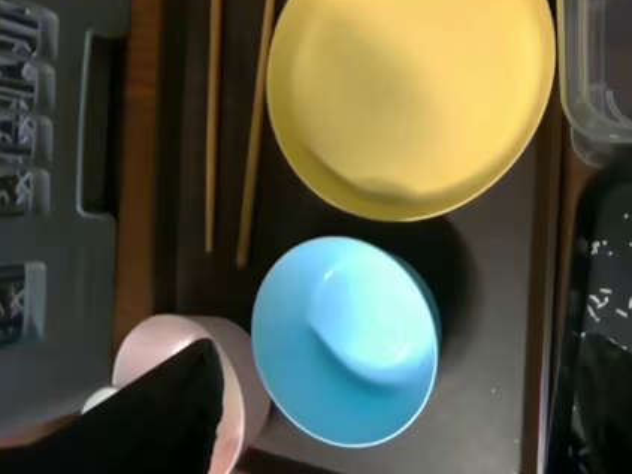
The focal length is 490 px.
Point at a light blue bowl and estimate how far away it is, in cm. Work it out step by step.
Pixel: (345, 323)
Opposite edges: (253, 342), (438, 342)
Span in the image = 438 - 253 = 185 px
Real span ≈ 11.5 cm
Depth = focal length * real span / span in the image = 490 * 11.5 / 185 = 30.5 cm
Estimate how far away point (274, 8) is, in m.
0.35
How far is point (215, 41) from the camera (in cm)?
37.0
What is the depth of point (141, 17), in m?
0.41
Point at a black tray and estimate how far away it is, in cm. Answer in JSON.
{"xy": [475, 429], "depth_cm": 29.4}
